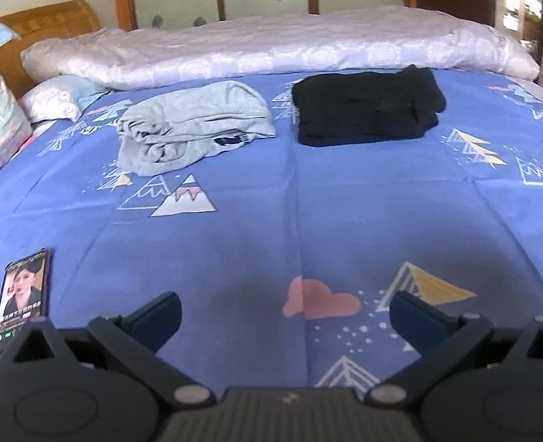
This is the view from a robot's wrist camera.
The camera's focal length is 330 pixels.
Query: is pixel (513, 21) nearer to camera compared to pixel (532, 283)
Result: Nope
Query: Report the depth value at pixel (536, 215). Report lengths in m. Digits only.
Result: 0.321
Query: how far apart pixel (511, 90) and pixel (536, 215)
Report lengths in m. Digits only.
Result: 0.631
